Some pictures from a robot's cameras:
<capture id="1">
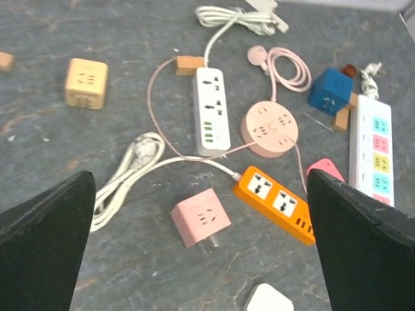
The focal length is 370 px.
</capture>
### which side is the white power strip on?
right

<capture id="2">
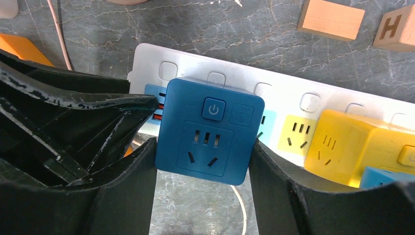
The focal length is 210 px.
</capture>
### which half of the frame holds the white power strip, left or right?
right

